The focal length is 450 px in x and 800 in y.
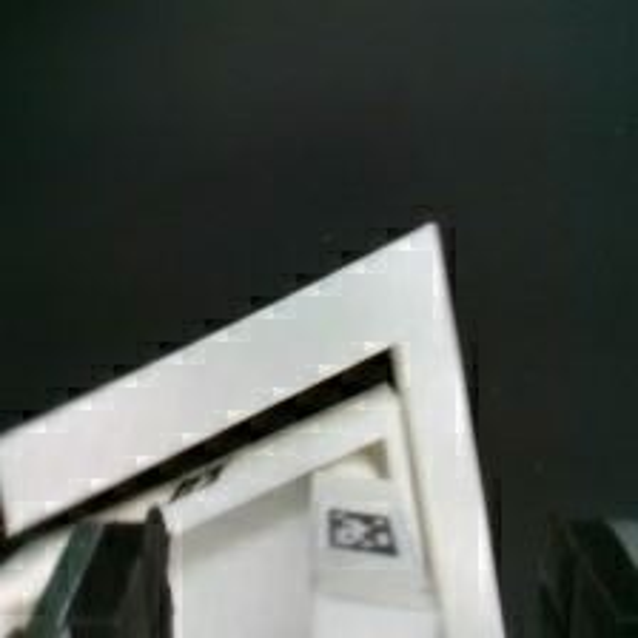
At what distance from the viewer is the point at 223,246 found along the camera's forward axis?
0.195 meters

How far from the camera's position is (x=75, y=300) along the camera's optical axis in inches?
7.65

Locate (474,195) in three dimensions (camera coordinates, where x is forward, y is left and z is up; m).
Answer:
(0.195, -0.065, 0.029)

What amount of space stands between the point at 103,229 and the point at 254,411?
0.275ft

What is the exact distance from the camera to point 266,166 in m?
0.194

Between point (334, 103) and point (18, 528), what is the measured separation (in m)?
0.155

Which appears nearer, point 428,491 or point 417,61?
point 428,491

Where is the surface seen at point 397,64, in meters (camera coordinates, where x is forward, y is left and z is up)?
(0.194, -0.032, 0.061)

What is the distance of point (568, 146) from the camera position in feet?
0.639

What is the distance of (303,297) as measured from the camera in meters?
0.167

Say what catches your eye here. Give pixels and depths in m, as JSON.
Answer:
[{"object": "tag", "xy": [363, 534], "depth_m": 0.133}]

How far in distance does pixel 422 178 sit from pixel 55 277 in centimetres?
16.0

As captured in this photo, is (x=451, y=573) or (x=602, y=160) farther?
(x=602, y=160)

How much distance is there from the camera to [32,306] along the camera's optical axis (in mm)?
194

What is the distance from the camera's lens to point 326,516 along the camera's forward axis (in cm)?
13.9

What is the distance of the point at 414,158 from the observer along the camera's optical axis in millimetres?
195

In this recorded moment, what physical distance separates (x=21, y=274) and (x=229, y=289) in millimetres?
89
